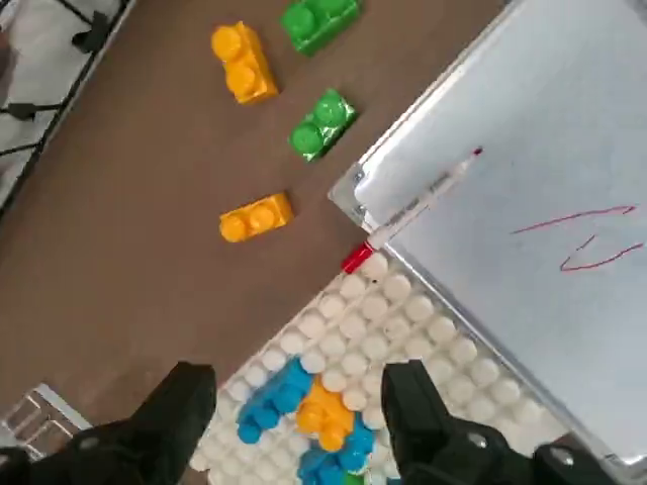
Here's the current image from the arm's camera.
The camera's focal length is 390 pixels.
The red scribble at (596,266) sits 36.0cm from the camera.
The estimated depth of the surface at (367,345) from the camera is 40.8cm.
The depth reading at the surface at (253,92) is 35.8cm.
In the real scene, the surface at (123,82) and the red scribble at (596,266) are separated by 51.2cm, point to point.
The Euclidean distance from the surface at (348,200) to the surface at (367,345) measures 15.2cm.
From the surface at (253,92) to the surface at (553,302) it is 34.7cm.
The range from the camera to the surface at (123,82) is 41.7cm.
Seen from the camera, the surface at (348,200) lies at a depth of 37.6cm.
